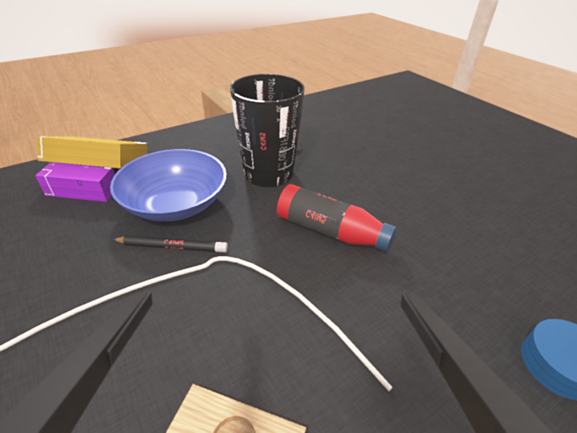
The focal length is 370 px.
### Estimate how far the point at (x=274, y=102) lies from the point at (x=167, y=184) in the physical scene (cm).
19.2 cm.

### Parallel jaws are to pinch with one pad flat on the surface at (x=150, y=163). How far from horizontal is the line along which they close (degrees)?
26°.

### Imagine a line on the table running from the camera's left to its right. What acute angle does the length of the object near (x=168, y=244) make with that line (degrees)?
4°.

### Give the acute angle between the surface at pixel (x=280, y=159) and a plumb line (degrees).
6°.

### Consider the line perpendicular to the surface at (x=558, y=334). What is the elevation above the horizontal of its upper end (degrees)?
90°.

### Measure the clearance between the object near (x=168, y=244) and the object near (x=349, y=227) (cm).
7.2 cm.

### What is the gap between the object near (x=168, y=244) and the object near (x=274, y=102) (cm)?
12.3 cm.

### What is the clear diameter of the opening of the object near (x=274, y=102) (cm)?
8.8 cm.

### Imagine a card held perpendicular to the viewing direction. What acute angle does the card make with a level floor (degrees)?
50°.

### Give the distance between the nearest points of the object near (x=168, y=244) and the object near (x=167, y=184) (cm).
2.0 cm.

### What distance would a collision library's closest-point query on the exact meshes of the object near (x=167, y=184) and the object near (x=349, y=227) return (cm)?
7.1 cm.

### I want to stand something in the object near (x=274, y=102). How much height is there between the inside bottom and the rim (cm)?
12.3 cm.

